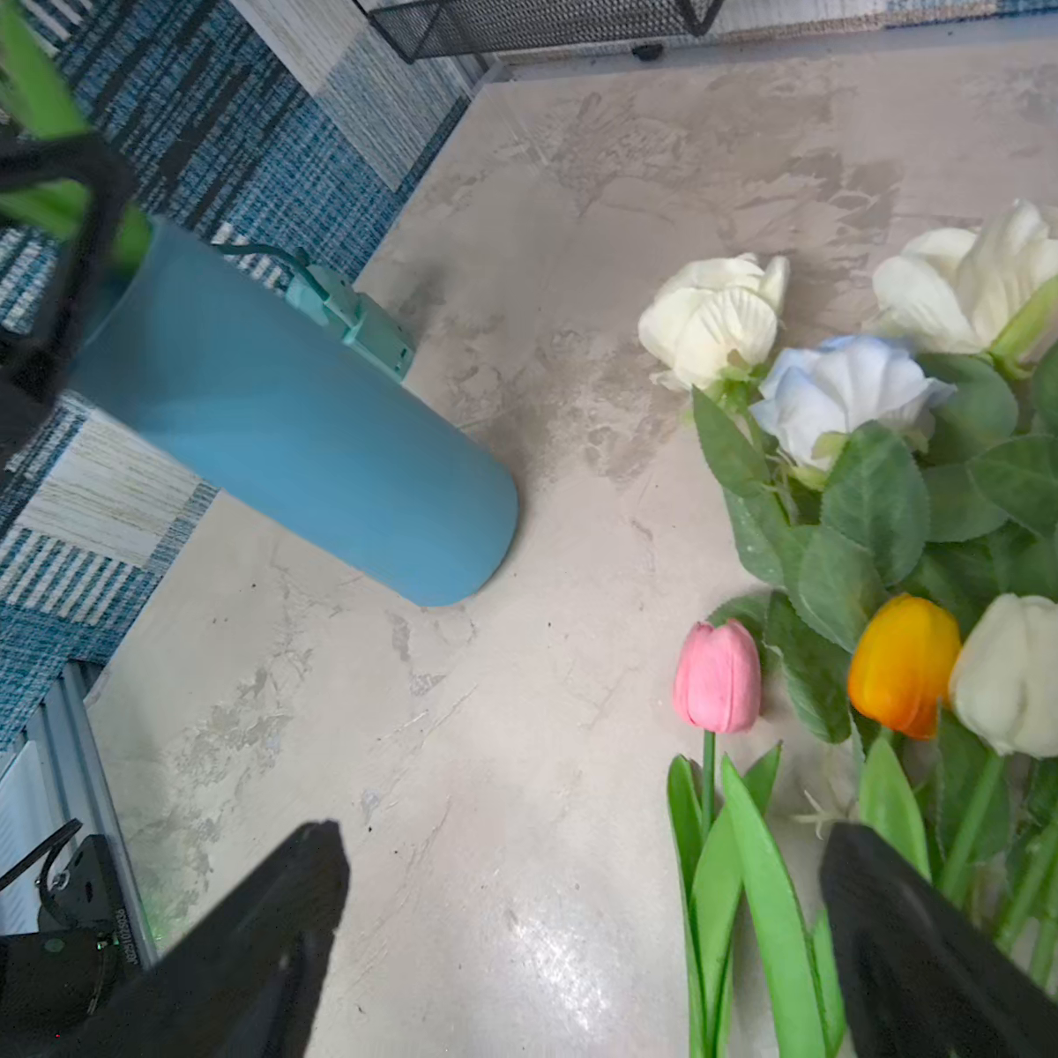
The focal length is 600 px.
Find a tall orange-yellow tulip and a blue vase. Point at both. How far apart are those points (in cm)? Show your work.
Tall orange-yellow tulip: pixel (911, 641), depth ≈ 20.8 cm
Blue vase: pixel (199, 361), depth ≈ 22.6 cm
Gap in the image plane ≈ 27.7 cm
Depth gap = 22.6 - 20.8 = 1.8 cm
Total distance = √(gap in the image plane² + depth gap²) = √(27.7² + 1.8²) = 27.8 cm
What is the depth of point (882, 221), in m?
0.327
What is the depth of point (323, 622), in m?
0.438
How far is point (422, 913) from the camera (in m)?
0.311
